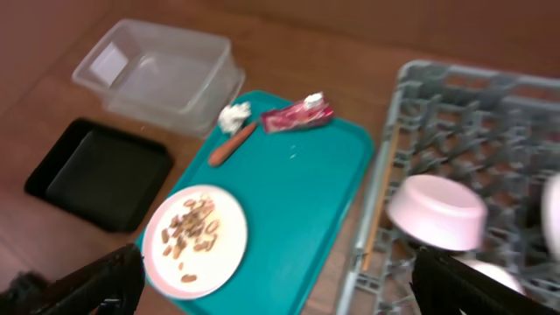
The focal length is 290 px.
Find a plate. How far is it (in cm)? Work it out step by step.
Location: (213, 265)
Edges: (195, 185), (195, 297)
Apparent size = 297 − 185 = 112 px
True size ≈ 18.8 cm
Depth = focal length × true size ÷ apparent size = 290 × 18.8 ÷ 112 = 48.7 cm
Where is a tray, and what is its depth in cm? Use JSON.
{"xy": [292, 173], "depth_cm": 51.9}
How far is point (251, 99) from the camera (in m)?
0.61
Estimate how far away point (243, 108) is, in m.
0.56
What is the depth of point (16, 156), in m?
0.66
